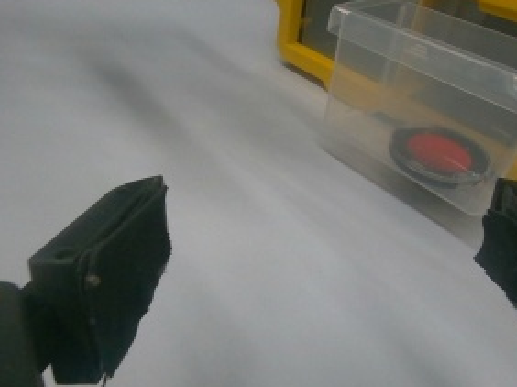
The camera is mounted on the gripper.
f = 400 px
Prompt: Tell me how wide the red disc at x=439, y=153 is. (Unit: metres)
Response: 0.019 metres.

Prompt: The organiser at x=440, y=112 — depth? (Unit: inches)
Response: 8.1 inches.

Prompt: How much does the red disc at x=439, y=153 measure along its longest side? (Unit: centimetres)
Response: 3.5 centimetres.

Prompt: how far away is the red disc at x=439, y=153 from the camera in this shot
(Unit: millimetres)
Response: 220 millimetres.

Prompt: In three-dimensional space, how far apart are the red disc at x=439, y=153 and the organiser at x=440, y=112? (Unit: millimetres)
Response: 24 millimetres.

